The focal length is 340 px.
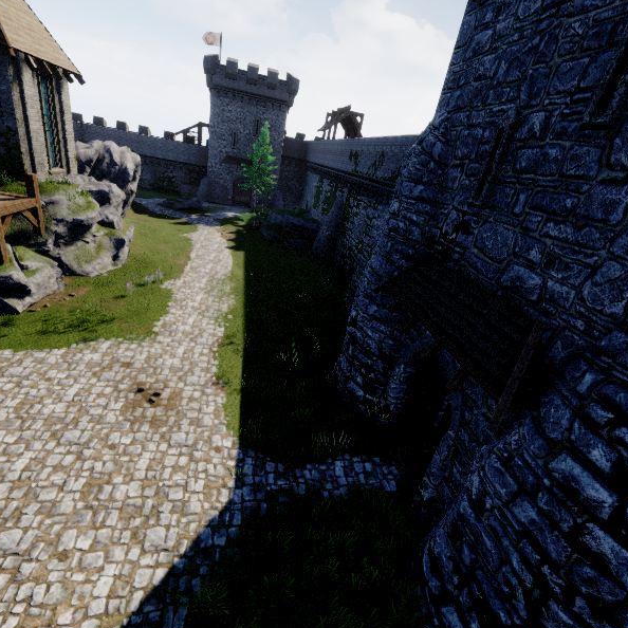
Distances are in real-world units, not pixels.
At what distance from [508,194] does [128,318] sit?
594 inches

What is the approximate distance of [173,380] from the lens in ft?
39.6

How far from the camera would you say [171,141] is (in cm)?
4788

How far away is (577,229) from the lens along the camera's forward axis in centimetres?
594

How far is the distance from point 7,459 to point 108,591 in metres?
4.42

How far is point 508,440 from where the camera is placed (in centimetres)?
635

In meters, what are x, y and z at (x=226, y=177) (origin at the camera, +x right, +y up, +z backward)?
(-12.42, 19.42, -48.26)

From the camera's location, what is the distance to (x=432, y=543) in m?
7.86

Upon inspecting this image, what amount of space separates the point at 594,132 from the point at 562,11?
2.93 m

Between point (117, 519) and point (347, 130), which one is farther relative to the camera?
point (347, 130)

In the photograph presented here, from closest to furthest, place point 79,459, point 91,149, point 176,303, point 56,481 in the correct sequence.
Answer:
point 56,481
point 79,459
point 176,303
point 91,149

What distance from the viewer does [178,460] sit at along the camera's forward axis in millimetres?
9185

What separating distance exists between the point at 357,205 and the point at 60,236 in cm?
1956

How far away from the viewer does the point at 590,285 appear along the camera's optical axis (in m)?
5.62

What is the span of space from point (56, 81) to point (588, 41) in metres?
25.0

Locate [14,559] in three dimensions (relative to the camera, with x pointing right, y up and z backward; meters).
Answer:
(-5.84, -4.78, -6.47)

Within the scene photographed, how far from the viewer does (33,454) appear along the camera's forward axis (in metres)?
8.50

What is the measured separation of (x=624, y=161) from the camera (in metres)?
5.33

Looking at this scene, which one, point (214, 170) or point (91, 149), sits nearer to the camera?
point (91, 149)

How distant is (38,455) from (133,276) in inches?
508

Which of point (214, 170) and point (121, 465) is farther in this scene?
point (214, 170)

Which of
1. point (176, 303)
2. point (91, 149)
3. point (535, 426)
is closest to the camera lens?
point (535, 426)

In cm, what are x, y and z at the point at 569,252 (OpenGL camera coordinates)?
(452, 109, -604)
